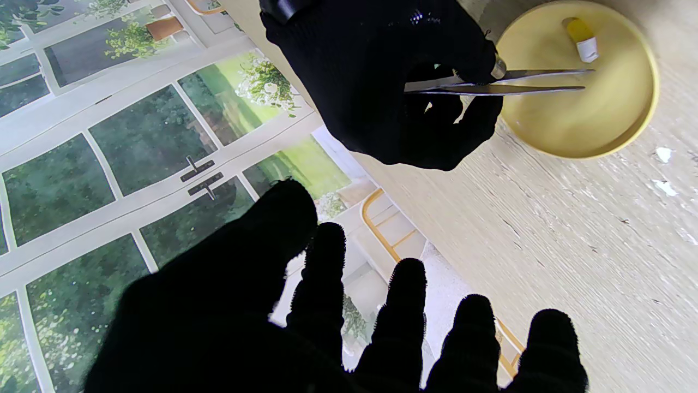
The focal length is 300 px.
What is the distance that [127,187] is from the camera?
2.128 feet

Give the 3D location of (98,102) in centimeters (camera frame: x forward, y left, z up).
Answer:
(70.2, 61.4, 22.9)

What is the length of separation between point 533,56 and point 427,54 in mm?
100

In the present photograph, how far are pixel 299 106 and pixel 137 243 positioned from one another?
46.9 cm

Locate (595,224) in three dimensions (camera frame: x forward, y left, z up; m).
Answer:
(0.218, -0.177, -0.019)

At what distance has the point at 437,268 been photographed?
19.67 inches

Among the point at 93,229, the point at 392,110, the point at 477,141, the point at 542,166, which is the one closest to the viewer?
the point at 392,110

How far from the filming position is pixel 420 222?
17.44 inches

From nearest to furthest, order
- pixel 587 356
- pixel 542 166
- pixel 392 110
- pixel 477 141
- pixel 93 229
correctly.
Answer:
pixel 392 110 < pixel 477 141 < pixel 542 166 < pixel 587 356 < pixel 93 229

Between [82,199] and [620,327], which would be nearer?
[620,327]

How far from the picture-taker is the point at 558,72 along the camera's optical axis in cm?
16.8

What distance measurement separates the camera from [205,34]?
0.79 m

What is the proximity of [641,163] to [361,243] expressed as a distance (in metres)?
0.48

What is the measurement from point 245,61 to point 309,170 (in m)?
0.36

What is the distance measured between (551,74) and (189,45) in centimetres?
87.6

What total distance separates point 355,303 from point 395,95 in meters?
0.49

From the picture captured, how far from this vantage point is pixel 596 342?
28.7 centimetres

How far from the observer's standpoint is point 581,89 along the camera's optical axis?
0.578 feet

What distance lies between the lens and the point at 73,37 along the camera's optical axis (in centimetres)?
72.3

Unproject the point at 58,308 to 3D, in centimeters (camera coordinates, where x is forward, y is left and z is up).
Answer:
(55.9, 56.8, -21.0)

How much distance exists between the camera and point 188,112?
2.343ft

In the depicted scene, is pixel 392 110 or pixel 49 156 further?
pixel 49 156
